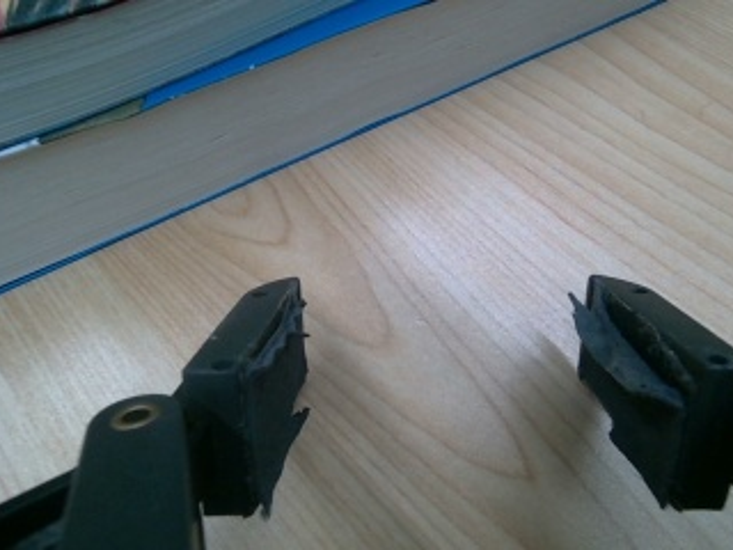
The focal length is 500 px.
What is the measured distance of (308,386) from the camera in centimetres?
10.6

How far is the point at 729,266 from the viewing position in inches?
4.56

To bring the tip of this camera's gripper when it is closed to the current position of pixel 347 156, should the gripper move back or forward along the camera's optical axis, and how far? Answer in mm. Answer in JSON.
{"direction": "forward", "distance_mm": 24}

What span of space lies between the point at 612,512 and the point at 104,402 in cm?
10.4

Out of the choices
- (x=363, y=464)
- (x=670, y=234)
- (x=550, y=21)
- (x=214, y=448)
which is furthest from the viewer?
(x=550, y=21)

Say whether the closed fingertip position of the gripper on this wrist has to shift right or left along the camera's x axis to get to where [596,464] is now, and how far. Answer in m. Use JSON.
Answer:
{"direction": "right", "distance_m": 0.029}

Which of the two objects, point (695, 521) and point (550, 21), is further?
point (550, 21)

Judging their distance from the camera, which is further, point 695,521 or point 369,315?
point 369,315

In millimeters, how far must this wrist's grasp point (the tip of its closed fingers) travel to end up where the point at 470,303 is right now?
8

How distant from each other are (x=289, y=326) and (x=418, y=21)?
0.264 feet

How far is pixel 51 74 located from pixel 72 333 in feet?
0.18

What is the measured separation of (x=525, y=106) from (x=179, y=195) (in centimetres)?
9.9

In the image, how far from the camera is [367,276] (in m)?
0.12

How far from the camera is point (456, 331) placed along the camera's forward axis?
111mm

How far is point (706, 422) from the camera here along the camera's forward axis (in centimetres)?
6.2

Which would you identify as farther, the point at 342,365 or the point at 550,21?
the point at 550,21

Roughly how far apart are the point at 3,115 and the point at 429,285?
0.288 feet

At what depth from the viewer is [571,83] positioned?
0.15 meters

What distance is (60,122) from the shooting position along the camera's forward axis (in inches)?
3.82

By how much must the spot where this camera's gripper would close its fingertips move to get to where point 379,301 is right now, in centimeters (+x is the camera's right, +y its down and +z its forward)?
(-1.4, -0.3, 0.4)

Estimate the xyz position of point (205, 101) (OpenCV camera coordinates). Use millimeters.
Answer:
(-34, -36, 107)

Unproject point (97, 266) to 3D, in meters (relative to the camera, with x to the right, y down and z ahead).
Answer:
(-0.063, -0.002, 0.122)

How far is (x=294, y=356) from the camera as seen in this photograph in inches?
3.38

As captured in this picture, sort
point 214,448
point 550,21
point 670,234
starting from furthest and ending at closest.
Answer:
1. point 550,21
2. point 670,234
3. point 214,448

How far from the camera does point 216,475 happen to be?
6.8 centimetres

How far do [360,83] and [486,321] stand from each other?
6.6 centimetres

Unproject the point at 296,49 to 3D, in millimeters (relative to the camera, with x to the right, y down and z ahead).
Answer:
(-15, -48, 107)
